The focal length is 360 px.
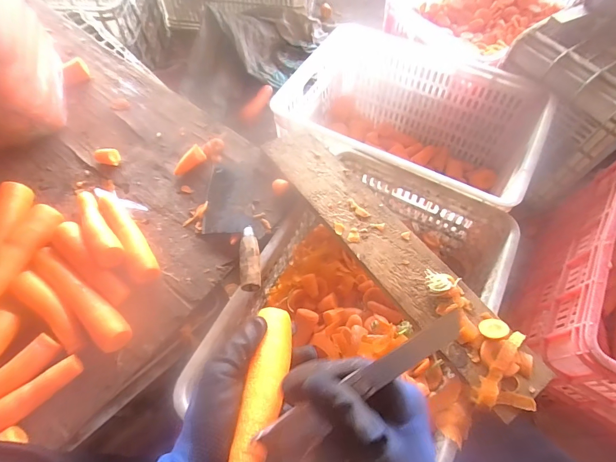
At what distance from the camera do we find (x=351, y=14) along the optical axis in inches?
53.25

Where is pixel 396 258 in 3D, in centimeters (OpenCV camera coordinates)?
(13.5, 4.2, 55.4)

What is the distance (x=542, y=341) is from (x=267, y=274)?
1.584 feet

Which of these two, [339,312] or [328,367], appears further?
[339,312]

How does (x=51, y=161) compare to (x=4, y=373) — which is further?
(x=51, y=161)

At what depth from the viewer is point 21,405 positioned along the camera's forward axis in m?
0.431

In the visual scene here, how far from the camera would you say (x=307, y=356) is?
0.342 meters

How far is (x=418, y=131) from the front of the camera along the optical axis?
1.008m

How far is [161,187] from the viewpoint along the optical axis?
24.62 inches

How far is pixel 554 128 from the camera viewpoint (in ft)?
2.528

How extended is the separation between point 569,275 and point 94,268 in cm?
79.2

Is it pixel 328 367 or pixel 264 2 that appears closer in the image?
pixel 328 367

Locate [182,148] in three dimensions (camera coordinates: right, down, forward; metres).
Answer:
(-0.231, -0.151, 0.664)

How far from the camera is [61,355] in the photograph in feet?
1.555

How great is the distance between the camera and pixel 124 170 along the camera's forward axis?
636mm

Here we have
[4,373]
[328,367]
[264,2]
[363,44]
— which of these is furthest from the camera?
[264,2]

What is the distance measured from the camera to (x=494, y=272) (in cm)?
58.5

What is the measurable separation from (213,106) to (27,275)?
0.742 metres

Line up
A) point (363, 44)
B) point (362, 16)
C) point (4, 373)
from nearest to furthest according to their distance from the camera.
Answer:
point (4, 373), point (363, 44), point (362, 16)

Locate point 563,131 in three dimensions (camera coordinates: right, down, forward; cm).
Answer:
(53.6, -20.9, 75.6)

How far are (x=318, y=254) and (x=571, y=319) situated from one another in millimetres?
428

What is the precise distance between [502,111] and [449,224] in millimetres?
343

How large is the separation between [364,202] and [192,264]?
0.293 m
